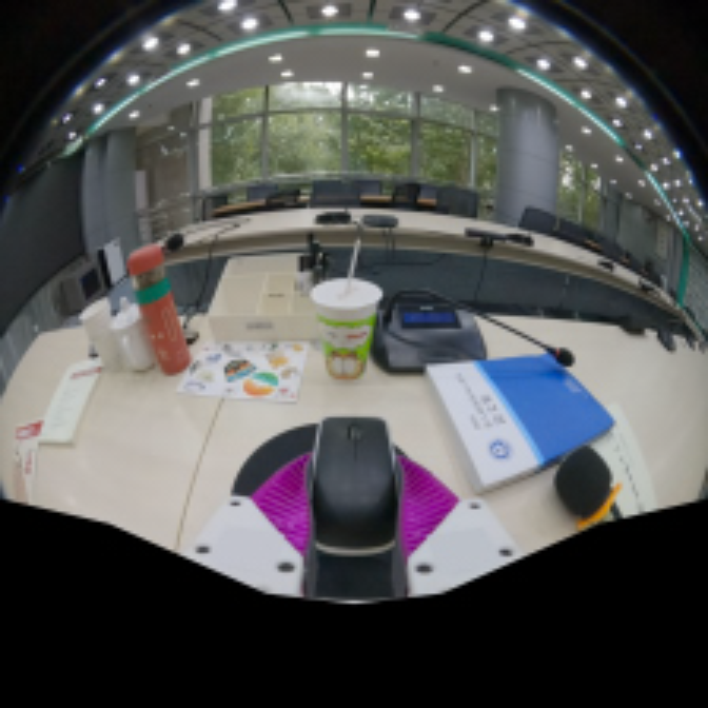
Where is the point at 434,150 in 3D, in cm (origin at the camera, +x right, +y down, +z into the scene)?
(145.5, -368.7, 384.1)

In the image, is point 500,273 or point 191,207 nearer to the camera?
point 500,273

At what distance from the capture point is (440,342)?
0.446m

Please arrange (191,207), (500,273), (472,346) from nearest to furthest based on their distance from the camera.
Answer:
(472,346)
(500,273)
(191,207)

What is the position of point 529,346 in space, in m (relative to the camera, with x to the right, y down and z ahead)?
(0.376, -0.015, 0.509)

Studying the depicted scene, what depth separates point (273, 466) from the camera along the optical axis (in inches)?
11.33

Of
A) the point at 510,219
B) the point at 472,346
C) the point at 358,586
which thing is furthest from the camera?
the point at 510,219

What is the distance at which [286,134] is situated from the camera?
3.537 metres

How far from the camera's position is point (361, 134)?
12.001ft

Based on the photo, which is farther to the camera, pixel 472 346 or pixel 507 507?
pixel 472 346

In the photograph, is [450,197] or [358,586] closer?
[358,586]

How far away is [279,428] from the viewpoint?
0.340 meters

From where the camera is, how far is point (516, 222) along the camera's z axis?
116.54 inches

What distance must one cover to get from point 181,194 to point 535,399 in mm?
5567

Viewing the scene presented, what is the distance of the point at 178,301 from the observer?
6.458ft

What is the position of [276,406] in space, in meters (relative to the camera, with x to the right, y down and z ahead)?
(-0.109, 0.074, 0.373)

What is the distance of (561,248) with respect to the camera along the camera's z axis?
1.663 m

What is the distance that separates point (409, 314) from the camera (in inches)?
18.51

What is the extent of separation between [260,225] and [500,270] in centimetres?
178.8

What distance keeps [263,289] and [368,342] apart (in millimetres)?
257

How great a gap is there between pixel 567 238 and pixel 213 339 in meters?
4.156

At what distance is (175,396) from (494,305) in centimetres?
231.0

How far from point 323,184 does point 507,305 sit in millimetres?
2051
